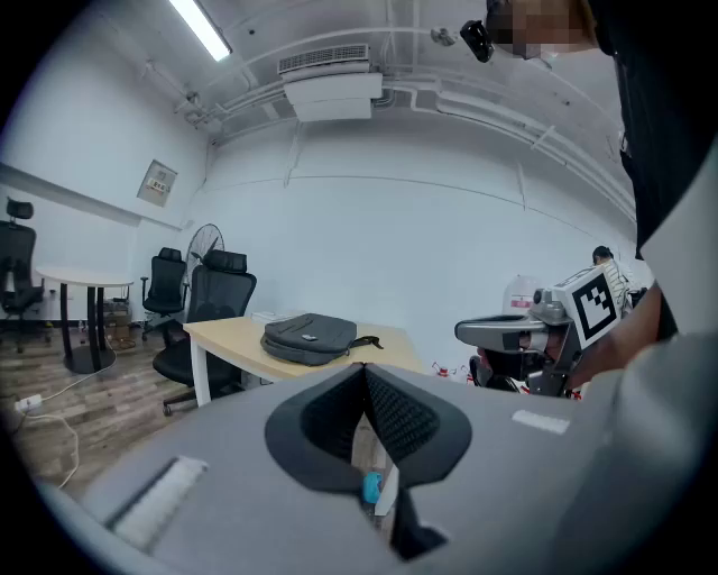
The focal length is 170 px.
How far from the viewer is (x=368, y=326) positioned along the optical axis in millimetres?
1257

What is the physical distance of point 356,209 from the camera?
4.729 ft

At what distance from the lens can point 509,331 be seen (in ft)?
0.454

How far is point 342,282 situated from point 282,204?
1033 millimetres

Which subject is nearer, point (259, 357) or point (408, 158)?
point (259, 357)

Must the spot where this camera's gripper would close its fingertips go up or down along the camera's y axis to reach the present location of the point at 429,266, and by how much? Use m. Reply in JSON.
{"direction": "up", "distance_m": 0.194}

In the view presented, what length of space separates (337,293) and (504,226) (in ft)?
5.523

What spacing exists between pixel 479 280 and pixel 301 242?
162.5 cm

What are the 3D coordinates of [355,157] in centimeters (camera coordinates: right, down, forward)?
(-5.9, -127.9, 148.1)

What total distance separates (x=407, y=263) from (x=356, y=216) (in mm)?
614

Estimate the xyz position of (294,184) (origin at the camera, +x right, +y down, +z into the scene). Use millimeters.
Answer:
(-689, -1029, 1541)

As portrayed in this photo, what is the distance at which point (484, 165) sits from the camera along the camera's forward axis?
131.6 cm

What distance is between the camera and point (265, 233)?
5.074 ft

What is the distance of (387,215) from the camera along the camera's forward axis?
4.607 feet

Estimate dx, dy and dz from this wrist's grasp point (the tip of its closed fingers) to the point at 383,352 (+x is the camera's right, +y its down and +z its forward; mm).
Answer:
(93, 256, 616)

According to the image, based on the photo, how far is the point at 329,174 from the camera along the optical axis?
150.0 centimetres

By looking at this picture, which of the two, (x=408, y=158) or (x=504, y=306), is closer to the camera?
(x=504, y=306)

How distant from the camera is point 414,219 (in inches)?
54.11

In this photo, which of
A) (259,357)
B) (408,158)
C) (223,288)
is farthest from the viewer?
(408,158)

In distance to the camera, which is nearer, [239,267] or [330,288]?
[239,267]

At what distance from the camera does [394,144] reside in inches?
56.64

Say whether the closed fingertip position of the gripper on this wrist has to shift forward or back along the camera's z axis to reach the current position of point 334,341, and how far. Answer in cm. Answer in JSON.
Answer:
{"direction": "forward", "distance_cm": 54.8}

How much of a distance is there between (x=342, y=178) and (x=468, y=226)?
1.256 meters

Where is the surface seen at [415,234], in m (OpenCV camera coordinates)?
(0.466, -0.422, 1.366)

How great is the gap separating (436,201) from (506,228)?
731 mm

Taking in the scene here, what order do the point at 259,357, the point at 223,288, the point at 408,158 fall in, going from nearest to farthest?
the point at 259,357 < the point at 223,288 < the point at 408,158

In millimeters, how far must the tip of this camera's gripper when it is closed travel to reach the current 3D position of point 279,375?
434
